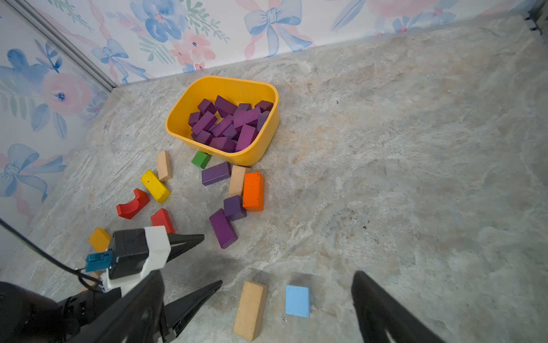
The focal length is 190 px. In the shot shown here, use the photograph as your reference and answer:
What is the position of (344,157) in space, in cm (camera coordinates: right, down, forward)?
(15.5, -2.4, 36.1)

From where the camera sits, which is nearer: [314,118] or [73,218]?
[314,118]

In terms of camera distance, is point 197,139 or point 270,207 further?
point 197,139

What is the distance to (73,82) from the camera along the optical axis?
706 millimetres

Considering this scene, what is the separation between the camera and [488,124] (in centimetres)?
31.3

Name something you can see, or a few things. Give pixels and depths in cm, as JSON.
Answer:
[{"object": "yellow storage bin", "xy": [255, 155], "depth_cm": 37.5}, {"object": "cube", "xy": [234, 207], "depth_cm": 35.3}, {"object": "flat bar", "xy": [223, 228], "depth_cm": 35.9}]

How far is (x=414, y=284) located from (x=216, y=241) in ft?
1.02

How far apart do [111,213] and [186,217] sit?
22.9 cm

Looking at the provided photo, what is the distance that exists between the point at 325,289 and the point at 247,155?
0.24 m

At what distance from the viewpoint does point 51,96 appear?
65.9cm

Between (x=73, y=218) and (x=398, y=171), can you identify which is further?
(x=73, y=218)

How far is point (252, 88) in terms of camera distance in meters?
0.42

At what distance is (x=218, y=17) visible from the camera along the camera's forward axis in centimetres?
48.7

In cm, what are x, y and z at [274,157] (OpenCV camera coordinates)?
(2.7, -2.7, 40.7)

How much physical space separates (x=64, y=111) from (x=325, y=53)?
894 mm

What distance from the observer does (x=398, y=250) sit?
0.28 m

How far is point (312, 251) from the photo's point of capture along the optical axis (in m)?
0.31

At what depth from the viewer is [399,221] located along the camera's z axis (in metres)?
0.29
